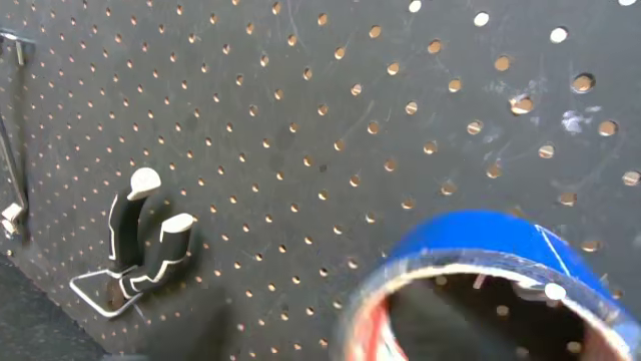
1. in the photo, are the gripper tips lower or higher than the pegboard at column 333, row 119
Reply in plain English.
The gripper tips are lower in the photo.
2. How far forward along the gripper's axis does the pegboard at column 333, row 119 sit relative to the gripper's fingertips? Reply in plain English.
The fingertips would draw level with the pegboard at column 333, row 119 after a forward move of 83 millimetres.
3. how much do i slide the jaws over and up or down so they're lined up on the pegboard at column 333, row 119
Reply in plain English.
Getting the TCP in line with the pegboard at column 333, row 119 takes 5 millimetres to the right and 25 millimetres up.
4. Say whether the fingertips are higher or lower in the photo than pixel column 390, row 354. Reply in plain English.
The fingertips are higher in the photo.
